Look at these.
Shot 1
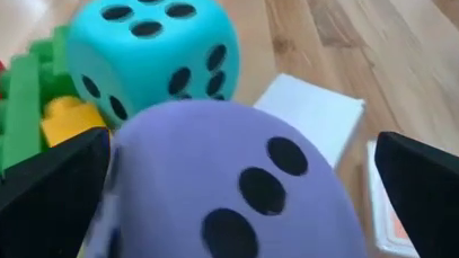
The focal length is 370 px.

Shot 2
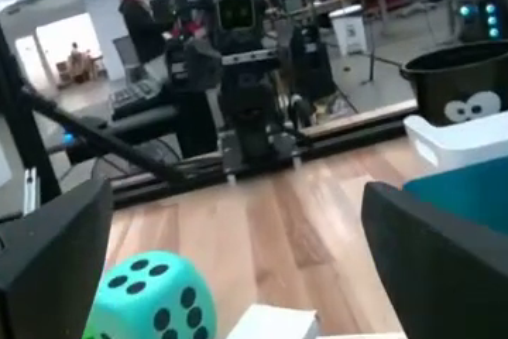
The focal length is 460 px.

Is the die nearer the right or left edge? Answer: Left
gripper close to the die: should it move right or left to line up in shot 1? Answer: Left
